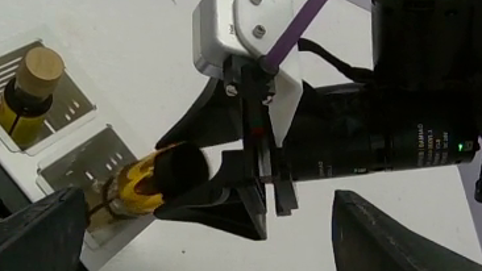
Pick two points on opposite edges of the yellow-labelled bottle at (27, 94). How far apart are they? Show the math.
Real size ≈ 3.4 cm
Edges: (7, 86), (51, 105)
Apparent size = √((51 − 7)² + (105 − 86)²) = 48 px
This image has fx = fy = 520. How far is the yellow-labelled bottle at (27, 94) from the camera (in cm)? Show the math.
Distance from the camera = focal length × real size ÷ apparent size = 520 × 3.4 ÷ 48 = 36.8 cm
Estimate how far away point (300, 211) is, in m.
0.689
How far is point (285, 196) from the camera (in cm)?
31.2
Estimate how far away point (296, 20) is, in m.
0.236
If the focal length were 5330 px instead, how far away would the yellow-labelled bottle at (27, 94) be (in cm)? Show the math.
Distance from the camera = focal length × real size ÷ apparent size = 5330 × 3.4 ÷ 48 = 377.5 cm
